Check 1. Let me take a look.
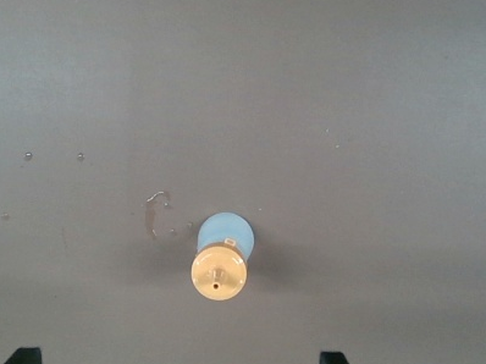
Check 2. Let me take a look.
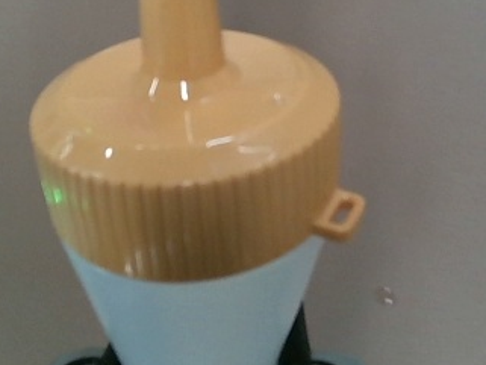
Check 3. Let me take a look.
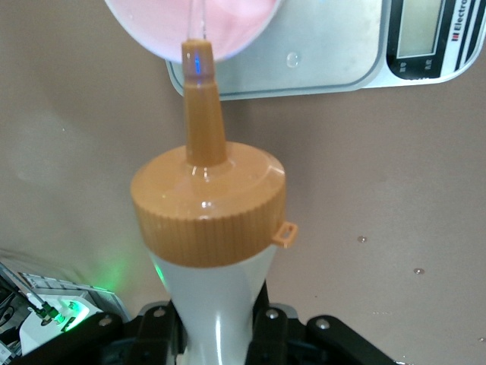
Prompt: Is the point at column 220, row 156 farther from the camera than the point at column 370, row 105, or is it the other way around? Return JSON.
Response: {"result": "point at column 370, row 105"}

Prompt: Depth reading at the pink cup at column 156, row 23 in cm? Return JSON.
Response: {"result_cm": 14.6}

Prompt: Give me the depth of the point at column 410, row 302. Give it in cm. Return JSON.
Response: {"result_cm": 33.5}

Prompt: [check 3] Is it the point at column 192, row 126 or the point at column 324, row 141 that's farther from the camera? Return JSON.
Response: {"result": "point at column 324, row 141"}

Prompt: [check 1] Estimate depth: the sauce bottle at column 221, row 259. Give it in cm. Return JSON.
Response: {"result_cm": 44.6}

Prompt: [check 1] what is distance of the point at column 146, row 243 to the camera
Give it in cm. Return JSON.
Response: {"result_cm": 60.7}

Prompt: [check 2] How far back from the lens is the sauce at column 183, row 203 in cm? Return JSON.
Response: {"result_cm": 7.5}

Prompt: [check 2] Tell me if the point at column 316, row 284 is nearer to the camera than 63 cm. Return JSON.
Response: {"result": true}

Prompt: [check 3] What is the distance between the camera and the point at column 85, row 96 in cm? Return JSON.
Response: {"result_cm": 29.2}

